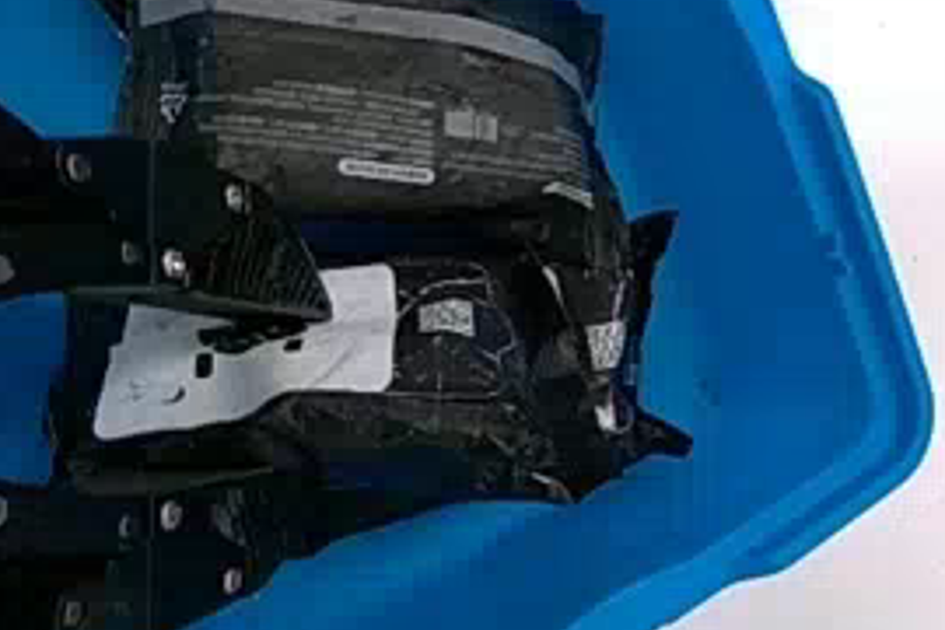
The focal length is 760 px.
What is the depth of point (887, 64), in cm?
32.8
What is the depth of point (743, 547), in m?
0.214
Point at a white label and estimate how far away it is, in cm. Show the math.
Position in the image: (351, 348)
Edges: (107, 380), (395, 321)
Size in the image = sqrt((395 - 107)^2 + (380 - 321)^2) = 294 px
True size: about 6.2 cm
Depth = focal length * true size / size in the image = 760 * 6.2 / 294 = 16.0 cm
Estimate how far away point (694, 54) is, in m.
0.235
